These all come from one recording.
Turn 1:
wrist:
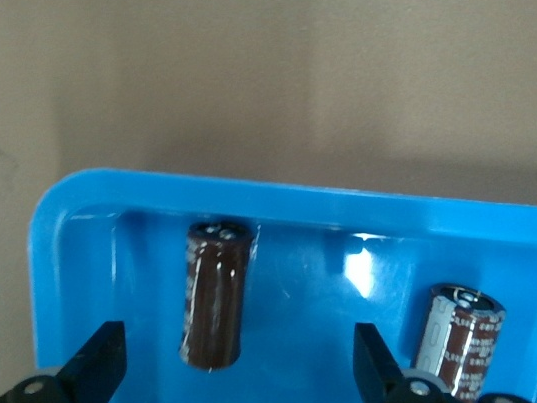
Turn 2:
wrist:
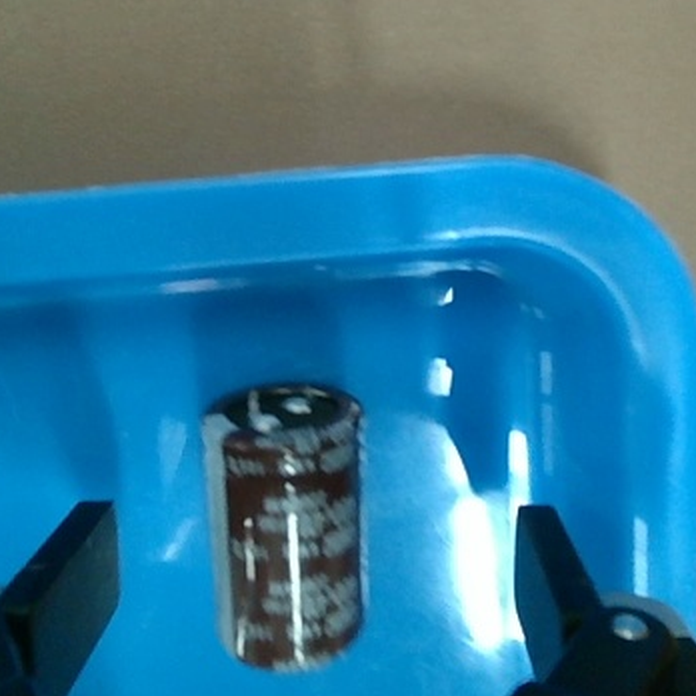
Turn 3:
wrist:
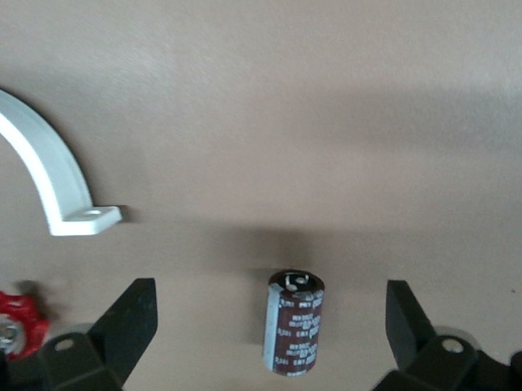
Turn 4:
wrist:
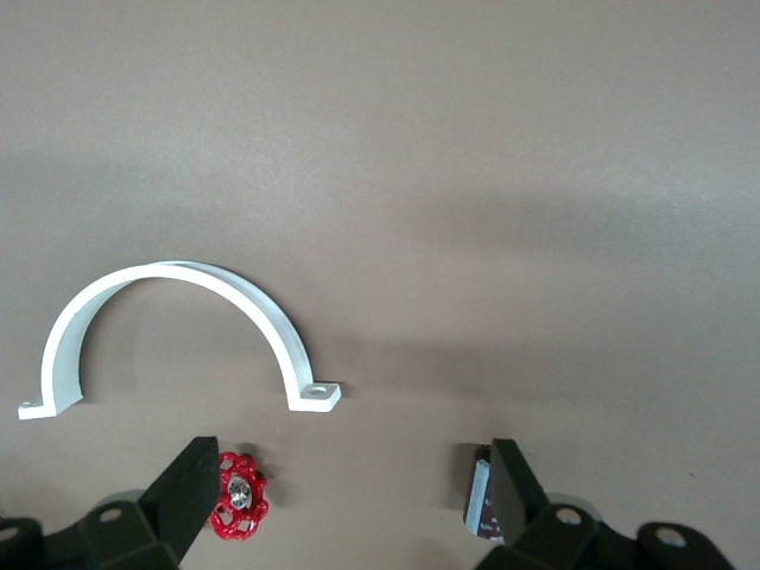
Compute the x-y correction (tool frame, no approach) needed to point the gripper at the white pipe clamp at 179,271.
left by 10.6 cm, then up by 6.4 cm

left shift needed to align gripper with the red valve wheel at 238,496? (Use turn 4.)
yes

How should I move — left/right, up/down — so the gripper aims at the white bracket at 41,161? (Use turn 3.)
left by 11.7 cm, then up by 5.6 cm

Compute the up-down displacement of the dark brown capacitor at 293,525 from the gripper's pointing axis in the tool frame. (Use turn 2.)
up by 1.9 cm

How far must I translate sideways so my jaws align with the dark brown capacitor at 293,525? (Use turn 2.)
left by 0.2 cm

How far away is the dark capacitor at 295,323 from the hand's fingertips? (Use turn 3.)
about 4.1 cm

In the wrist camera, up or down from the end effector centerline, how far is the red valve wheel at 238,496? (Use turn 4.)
down by 7.2 cm

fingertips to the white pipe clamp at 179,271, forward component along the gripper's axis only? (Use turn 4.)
about 10.3 cm

